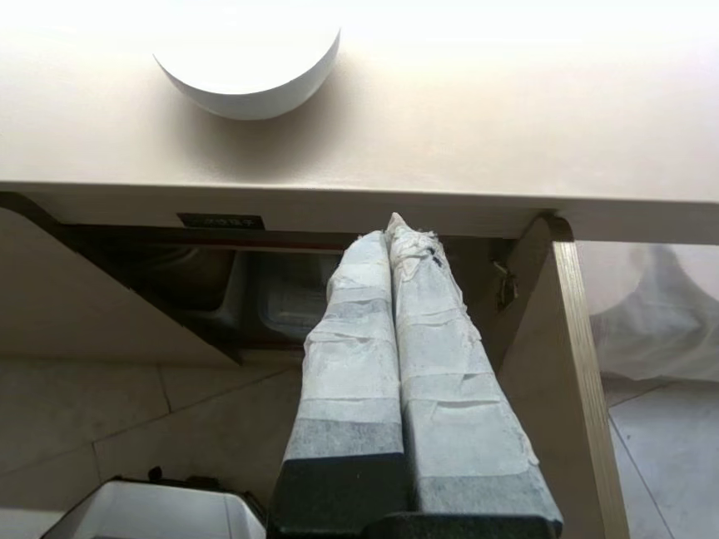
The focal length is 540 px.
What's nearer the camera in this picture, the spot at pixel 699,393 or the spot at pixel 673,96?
the spot at pixel 673,96

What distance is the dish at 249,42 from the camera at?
31.9 cm

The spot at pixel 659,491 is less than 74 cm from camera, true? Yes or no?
no

